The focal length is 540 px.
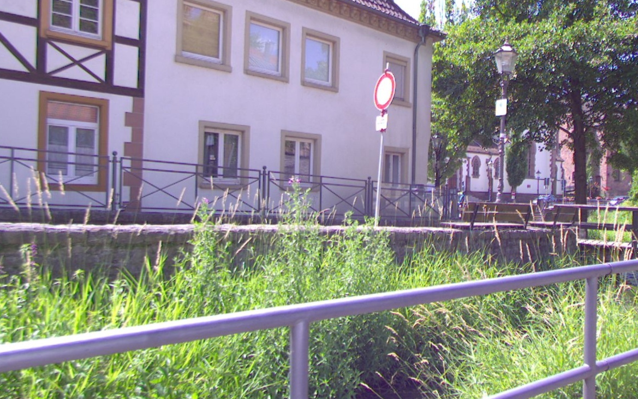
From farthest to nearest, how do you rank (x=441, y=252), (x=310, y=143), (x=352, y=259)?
(x=310, y=143)
(x=441, y=252)
(x=352, y=259)

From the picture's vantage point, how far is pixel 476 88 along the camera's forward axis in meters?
21.0

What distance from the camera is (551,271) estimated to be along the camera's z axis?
31.8 ft

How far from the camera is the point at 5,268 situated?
196 inches

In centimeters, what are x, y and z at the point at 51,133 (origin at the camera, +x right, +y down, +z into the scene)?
(-545, -132, 1183)

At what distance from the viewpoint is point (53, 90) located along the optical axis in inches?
456

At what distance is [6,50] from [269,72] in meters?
5.96

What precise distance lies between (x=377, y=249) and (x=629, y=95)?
59.9ft

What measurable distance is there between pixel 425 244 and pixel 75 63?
834 centimetres

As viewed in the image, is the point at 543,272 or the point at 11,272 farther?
the point at 543,272

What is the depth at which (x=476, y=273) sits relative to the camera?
7481 millimetres

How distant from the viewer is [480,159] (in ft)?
231

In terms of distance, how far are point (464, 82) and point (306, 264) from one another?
13.8 m

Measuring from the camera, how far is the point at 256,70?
572 inches

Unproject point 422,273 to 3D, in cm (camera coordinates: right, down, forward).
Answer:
(137, 93, 702)

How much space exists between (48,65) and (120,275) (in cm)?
758

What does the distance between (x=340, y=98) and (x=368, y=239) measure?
34.0ft

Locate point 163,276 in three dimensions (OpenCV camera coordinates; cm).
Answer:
(-158, 76, 581)

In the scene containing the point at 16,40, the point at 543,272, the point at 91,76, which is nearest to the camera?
the point at 543,272

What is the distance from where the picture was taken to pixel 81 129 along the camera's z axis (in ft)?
40.1

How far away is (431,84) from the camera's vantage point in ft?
67.1

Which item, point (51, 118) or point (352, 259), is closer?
point (352, 259)

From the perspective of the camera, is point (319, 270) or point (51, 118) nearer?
point (319, 270)
